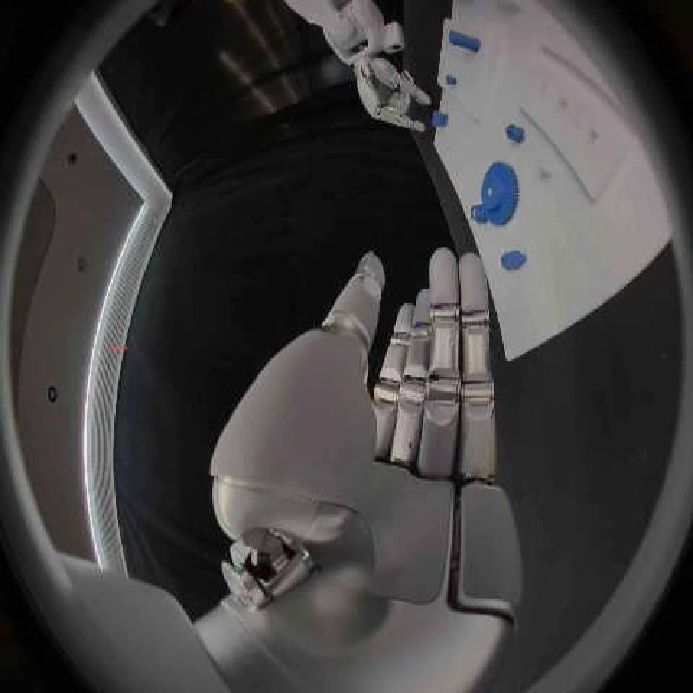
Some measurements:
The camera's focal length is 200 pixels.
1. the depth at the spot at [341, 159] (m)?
Around 1.062 m.
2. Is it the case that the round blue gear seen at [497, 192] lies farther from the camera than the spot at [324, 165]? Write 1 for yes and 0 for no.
0
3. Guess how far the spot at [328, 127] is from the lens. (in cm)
Looks like 119.5 cm.
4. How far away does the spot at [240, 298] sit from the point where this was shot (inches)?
It's about 31.3 in away.
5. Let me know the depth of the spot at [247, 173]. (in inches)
Depth: 41.7 in.
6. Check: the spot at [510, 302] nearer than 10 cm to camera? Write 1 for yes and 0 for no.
0
